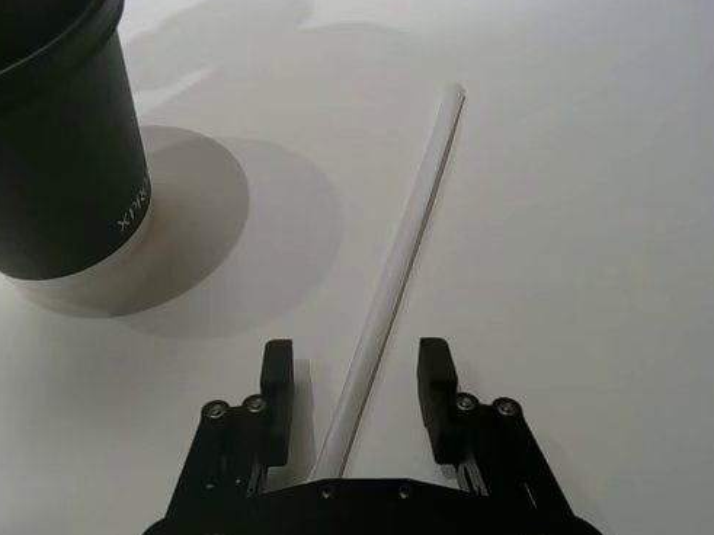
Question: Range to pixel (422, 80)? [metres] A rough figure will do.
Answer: 0.26 m

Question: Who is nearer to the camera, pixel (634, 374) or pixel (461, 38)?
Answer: Pixel (634, 374)

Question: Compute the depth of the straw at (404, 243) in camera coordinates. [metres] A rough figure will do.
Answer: 0.21 m

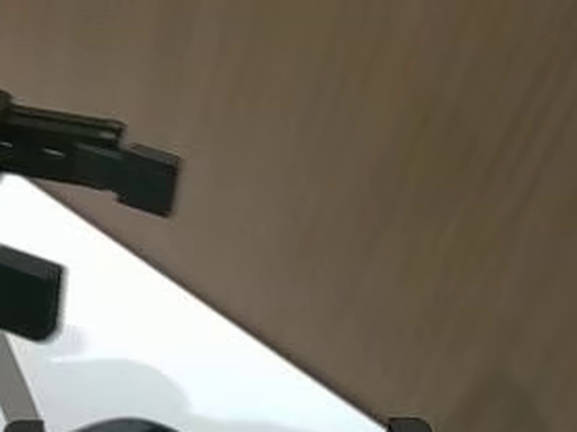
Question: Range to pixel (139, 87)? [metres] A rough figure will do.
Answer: 0.58 m

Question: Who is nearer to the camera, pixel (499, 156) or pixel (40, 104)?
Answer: Pixel (499, 156)

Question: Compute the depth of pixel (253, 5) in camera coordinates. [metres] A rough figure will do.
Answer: 0.51 m

